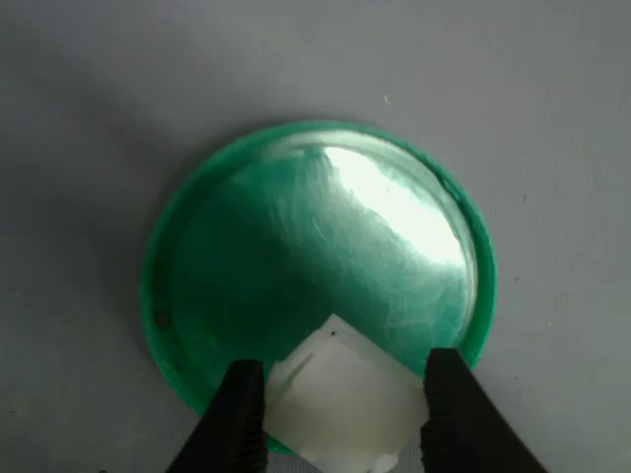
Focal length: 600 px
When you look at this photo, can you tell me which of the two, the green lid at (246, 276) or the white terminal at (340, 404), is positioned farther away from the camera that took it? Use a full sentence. Out of the green lid at (246, 276) and the white terminal at (340, 404), the one further from the camera is the green lid.
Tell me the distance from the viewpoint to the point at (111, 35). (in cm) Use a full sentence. The distance from the camera to the point at (111, 35) is 13.9 cm.
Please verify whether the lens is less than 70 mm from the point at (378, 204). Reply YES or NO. NO.
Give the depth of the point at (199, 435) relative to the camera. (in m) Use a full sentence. Measured from the camera, the point at (199, 435) is 0.095 m away.
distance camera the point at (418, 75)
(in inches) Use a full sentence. In this image, the depth of the point at (418, 75) is roughly 5.8 in.
